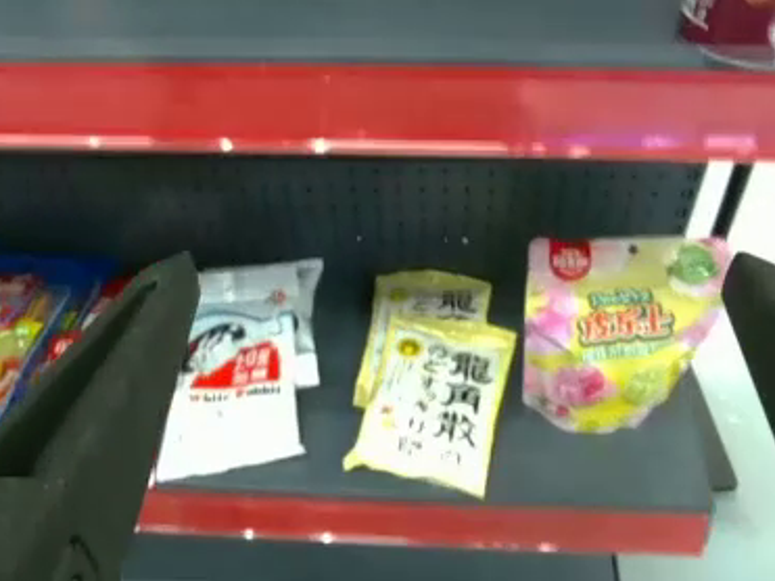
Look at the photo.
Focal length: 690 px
Q1. To pick up the soft pink pouch near (617, 333), how wide is it across (centimeters)? Answer in JSON.
A1. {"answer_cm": 16.3}

Q2. What is the depth value of the soft pink pouch near (617, 333) (centimeters)? Answer in JSON.
A2. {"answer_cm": 60.2}

